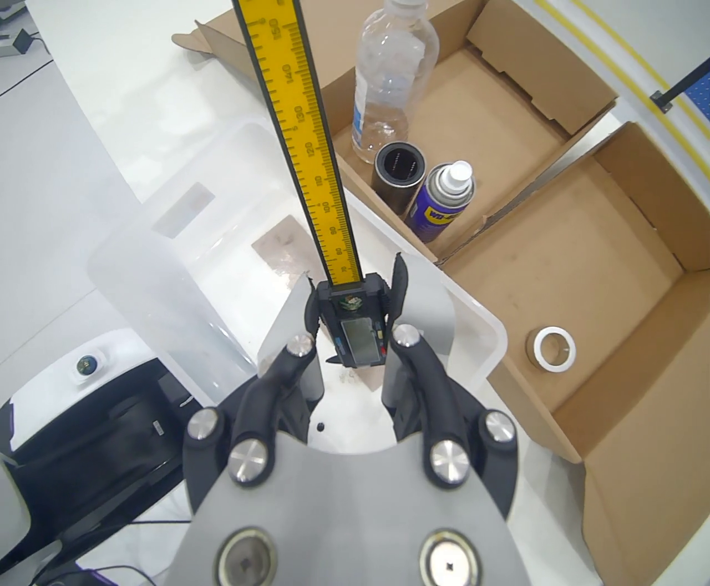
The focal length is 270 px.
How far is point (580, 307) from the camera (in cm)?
30.3
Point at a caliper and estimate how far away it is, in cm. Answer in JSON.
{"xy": [309, 156], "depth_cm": 8.5}
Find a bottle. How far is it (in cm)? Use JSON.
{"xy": [388, 83], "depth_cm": 21.3}
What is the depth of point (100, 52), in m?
0.35
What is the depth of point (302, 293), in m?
0.12
